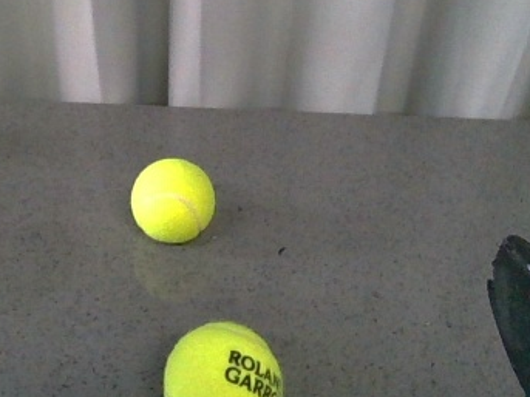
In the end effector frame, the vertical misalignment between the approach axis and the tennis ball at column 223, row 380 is 220 mm down.
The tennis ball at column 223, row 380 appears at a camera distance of 329 mm.
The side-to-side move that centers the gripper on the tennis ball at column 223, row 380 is 18 mm to the right.
